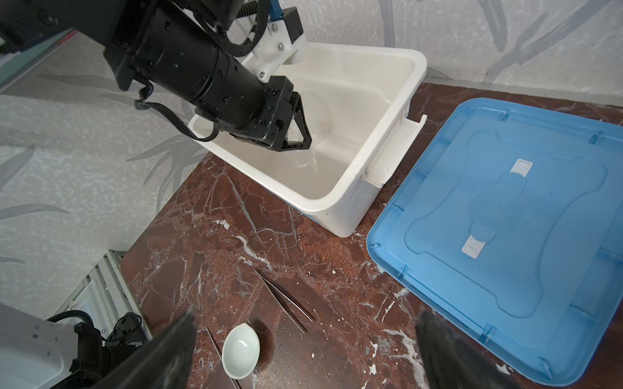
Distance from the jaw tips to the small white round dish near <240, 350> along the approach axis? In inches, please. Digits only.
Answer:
5.7
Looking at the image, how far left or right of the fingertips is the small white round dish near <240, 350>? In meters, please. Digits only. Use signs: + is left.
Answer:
+0.095
